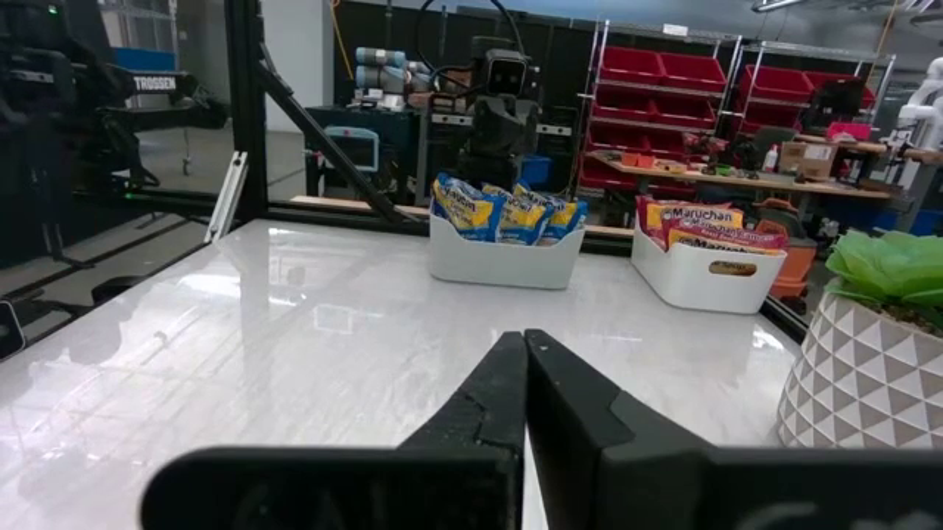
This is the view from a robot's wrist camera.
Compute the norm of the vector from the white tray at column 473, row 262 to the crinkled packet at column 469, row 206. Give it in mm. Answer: Just about 70mm.
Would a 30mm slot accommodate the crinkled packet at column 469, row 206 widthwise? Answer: No.
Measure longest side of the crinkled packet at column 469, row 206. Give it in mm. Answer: 84mm, roughly.
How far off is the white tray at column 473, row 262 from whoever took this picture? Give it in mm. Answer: 585mm, roughly.
